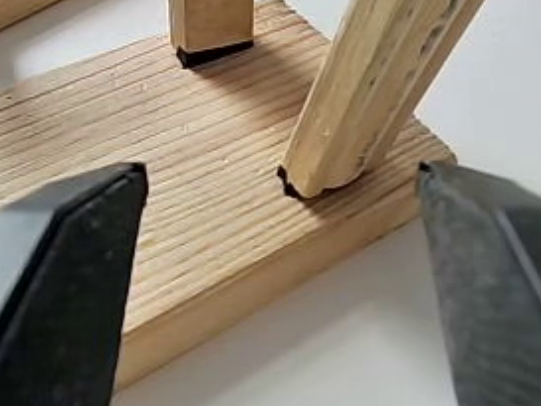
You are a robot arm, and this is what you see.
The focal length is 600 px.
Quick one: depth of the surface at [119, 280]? It's roughly 9.4cm from the lens.
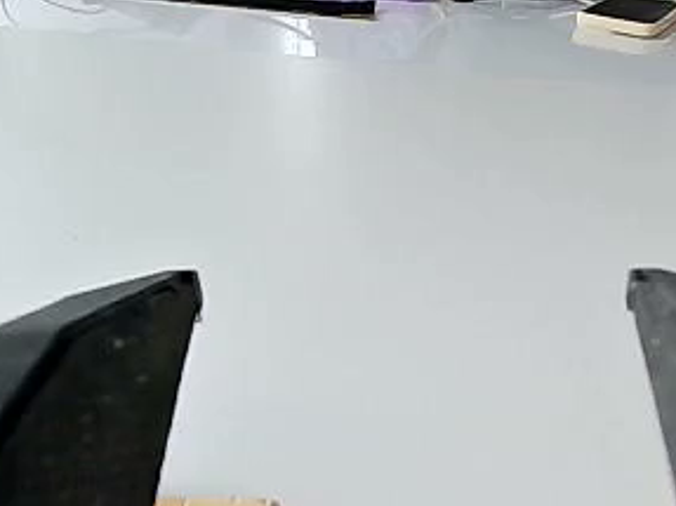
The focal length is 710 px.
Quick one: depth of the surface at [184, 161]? It's roughly 35.6cm from the lens.
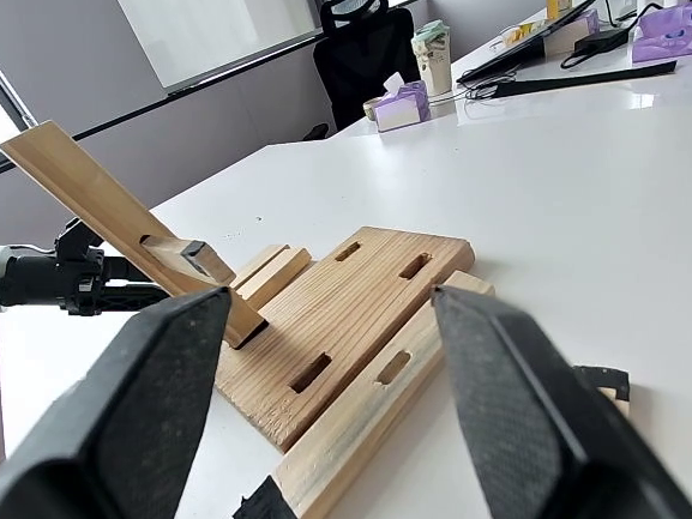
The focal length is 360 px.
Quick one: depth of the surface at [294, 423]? It's roughly 22.1cm from the lens.
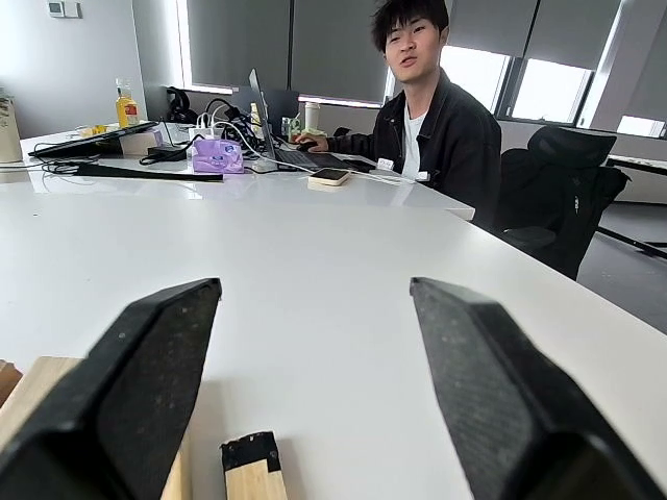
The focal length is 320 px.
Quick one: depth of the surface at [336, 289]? It's roughly 30.5cm from the lens.
